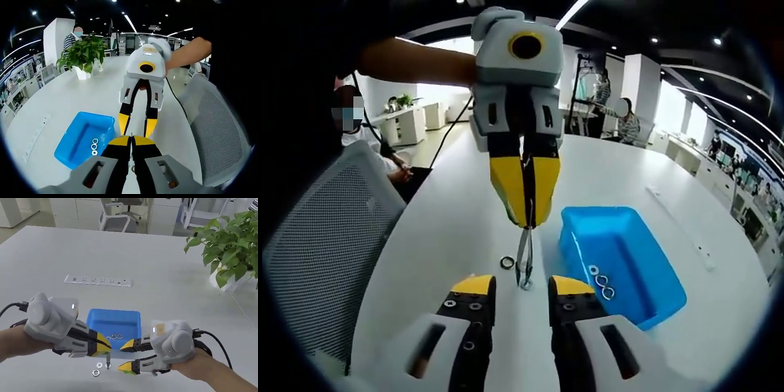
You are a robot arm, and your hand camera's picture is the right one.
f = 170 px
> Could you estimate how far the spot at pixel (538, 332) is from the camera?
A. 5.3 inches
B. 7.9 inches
A.
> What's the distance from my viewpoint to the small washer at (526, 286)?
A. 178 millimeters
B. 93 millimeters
A.
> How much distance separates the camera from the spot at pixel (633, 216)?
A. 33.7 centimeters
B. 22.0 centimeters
B.
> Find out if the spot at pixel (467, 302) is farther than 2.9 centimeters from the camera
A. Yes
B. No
A.
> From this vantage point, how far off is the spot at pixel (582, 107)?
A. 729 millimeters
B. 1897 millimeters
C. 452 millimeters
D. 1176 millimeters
B.
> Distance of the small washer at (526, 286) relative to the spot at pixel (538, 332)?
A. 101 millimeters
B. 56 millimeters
B.
